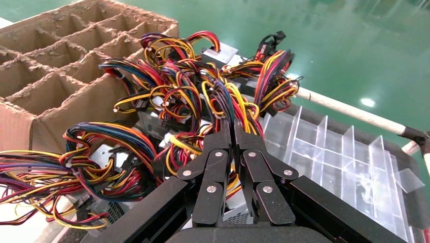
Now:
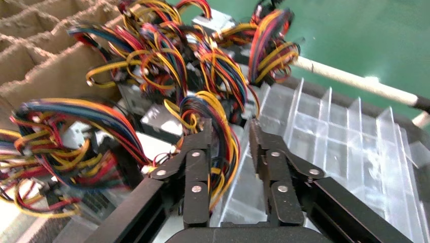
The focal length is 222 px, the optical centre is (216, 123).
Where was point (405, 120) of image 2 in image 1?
[395, 148]
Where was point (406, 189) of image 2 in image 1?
[396, 213]
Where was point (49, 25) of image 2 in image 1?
[76, 54]
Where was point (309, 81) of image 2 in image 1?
[307, 109]
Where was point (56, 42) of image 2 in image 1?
[82, 69]
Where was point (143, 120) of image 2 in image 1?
[160, 143]
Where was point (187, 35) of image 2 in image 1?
[201, 70]
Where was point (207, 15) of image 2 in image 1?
[216, 48]
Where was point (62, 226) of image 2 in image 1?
[79, 239]
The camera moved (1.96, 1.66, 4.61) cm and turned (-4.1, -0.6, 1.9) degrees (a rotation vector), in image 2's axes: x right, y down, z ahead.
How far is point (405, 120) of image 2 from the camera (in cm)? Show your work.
Same point in image 1: (395, 148)
Lens distortion: small
Corrected for the turn = (395, 148) rotated by (4.1, 0.6, -1.9) degrees = (399, 126)
Disparity in x = 399 - 405 = -6 px, too small to triangulate
Depth by eye ≈ 61.4 cm
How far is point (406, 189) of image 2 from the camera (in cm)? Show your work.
Same point in image 1: (396, 213)
Lens distortion: small
Corrected for the turn = (396, 213) rotated by (4.1, 0.6, -1.9) degrees = (398, 190)
Disparity in x = 398 - 406 = -8 px, too small to triangulate
Depth by eye ≈ 47.6 cm
